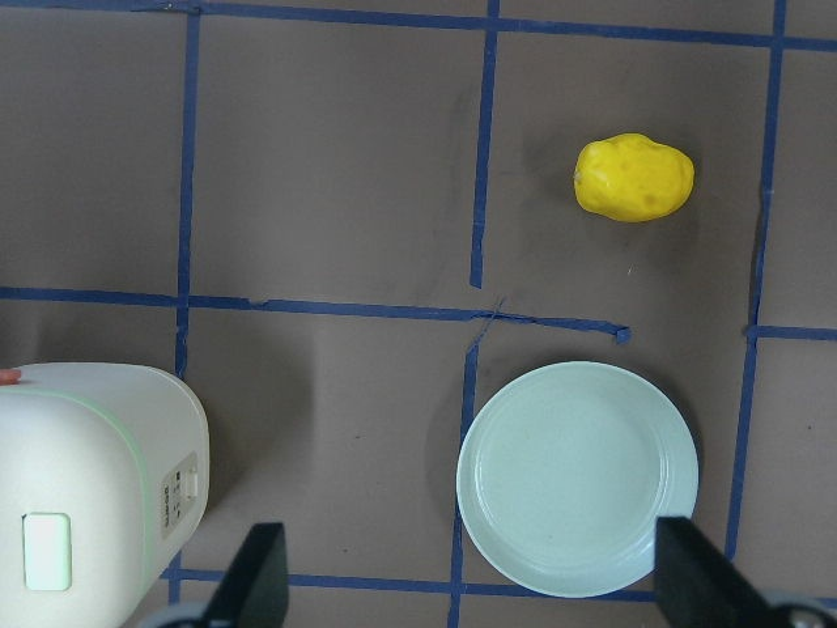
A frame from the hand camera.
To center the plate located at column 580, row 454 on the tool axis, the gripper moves 122 mm to the right and 94 mm down.
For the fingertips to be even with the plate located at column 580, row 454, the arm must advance 348 mm.
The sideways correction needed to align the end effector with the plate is 122 mm to the right.
